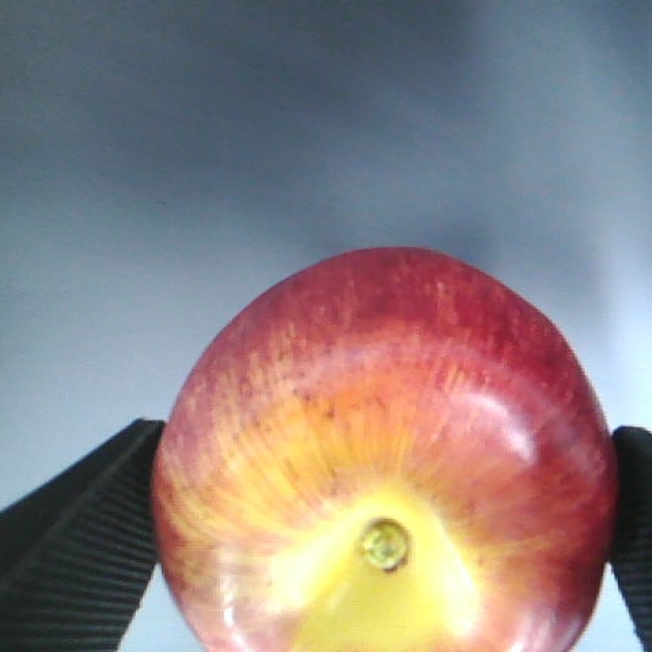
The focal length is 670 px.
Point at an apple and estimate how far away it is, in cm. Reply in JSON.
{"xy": [386, 469], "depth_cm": 9.0}
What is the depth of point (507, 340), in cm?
9.7
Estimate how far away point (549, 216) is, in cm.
23.7
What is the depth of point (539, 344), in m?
0.100
